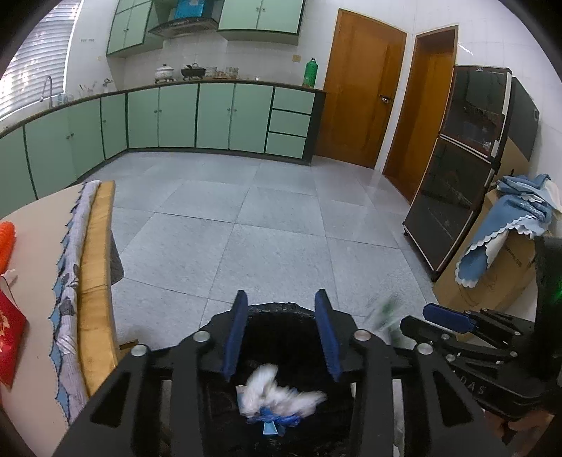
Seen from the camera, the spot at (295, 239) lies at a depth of 1.08 m.
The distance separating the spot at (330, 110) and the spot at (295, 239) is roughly 1.90 m.
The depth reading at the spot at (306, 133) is 1.85 m.
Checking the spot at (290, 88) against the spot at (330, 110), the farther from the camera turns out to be the spot at (330, 110).
